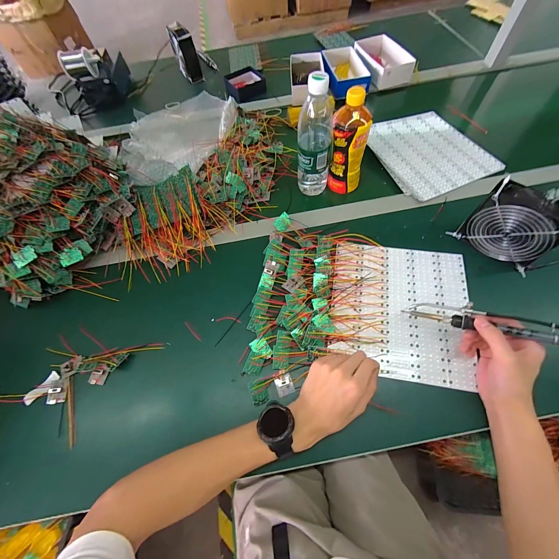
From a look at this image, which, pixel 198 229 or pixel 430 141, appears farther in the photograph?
pixel 430 141

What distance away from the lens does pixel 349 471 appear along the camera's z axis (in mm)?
463

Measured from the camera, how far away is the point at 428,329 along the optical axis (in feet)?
1.425

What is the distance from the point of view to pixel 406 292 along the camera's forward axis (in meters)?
0.467

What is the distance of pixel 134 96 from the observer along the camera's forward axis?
908 millimetres

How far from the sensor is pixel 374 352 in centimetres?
42.6

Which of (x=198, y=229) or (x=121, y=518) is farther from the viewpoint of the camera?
(x=198, y=229)

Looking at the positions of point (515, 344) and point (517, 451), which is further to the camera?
point (515, 344)

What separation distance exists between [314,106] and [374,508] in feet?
2.176

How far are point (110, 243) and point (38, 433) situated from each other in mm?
380

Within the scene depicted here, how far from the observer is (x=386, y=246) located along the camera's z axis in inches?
20.31

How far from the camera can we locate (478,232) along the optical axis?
467 mm

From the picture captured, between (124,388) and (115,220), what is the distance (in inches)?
12.14

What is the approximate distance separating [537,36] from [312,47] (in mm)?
1253

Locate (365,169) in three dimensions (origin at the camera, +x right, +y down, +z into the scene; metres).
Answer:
(0.203, -0.258, 0.623)

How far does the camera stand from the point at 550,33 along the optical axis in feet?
4.150

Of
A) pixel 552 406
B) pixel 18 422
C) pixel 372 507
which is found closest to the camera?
pixel 552 406

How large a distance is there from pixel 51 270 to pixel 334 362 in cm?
52.0

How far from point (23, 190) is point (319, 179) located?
1.839ft

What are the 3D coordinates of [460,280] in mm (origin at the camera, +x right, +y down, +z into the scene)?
(321, 2, 469)

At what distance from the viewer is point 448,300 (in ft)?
1.488

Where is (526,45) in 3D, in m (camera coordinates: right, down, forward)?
(1.263, -1.193, 1.354)

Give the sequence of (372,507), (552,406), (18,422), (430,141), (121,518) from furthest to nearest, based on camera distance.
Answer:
(430,141) → (18,422) → (372,507) → (552,406) → (121,518)
